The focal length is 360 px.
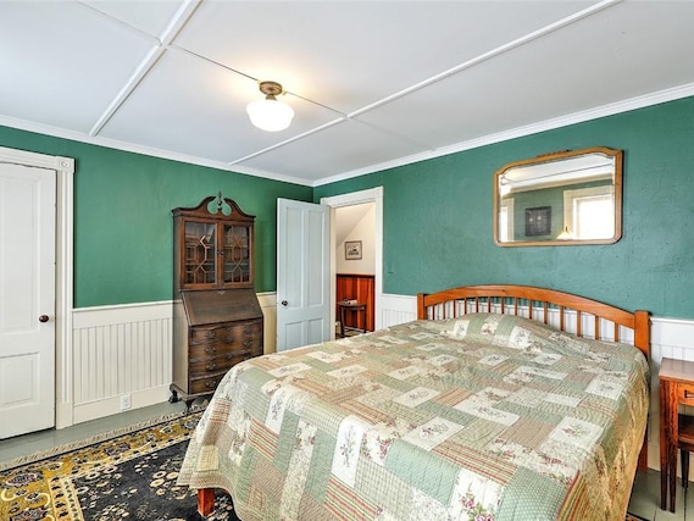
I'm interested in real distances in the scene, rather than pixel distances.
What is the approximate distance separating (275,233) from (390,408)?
3272 mm

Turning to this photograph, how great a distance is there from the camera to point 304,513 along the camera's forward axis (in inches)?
54.9

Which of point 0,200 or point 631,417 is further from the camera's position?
point 0,200

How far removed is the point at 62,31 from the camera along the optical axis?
168 cm

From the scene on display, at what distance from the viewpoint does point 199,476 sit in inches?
73.0

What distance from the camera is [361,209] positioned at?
6.67 meters

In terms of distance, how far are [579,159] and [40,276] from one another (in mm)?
4351

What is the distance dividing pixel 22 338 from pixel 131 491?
1659 millimetres

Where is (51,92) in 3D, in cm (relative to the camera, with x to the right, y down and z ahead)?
(-193, -110, 229)

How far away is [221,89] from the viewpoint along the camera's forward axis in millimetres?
2247

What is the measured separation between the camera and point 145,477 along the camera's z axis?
7.28 ft

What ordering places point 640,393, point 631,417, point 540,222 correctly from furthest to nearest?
point 540,222, point 640,393, point 631,417

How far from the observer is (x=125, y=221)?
3.31 meters

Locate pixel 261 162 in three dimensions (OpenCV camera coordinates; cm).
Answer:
(-95, -109, 394)

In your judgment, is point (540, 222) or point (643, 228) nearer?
point (643, 228)

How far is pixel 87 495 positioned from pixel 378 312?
9.42ft

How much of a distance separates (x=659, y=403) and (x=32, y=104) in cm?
462

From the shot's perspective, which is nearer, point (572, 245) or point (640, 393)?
point (640, 393)

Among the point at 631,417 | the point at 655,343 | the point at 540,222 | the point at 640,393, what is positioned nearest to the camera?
the point at 631,417

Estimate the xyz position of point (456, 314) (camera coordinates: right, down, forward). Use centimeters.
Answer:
(103, 50, 338)

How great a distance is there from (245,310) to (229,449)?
6.34 feet

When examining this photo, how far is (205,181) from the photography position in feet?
12.6

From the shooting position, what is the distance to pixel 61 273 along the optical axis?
2.97 metres
